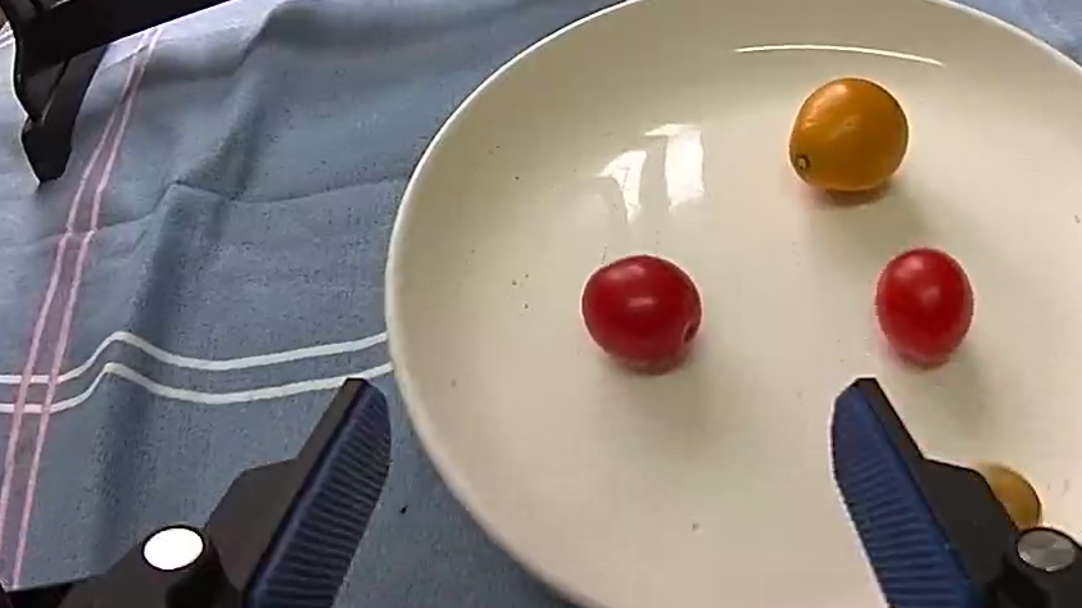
Prompt: How wide do my fingers need to spread to hold the red tomato near (637, 303) in centimetres? No need to be exact.
Response: 3 cm.

Prompt: the black stand near (67, 19) or the white plate nearer to camera
Response: The white plate.

Prompt: I want to know how far the red tomato near (637, 303) is from the camera. Report lengths in centimetres. No need to be exact.
Response: 21 cm.

